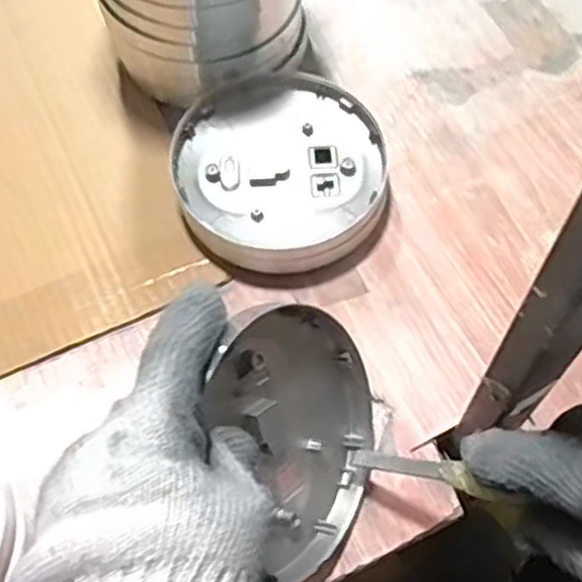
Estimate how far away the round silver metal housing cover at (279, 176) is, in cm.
48.7
